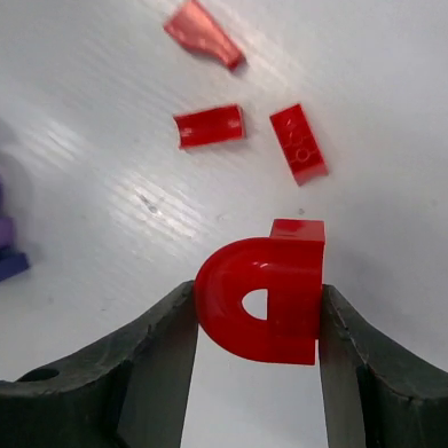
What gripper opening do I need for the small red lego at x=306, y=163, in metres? 0.016 metres
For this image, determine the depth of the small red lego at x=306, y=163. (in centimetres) 20.7 centimetres
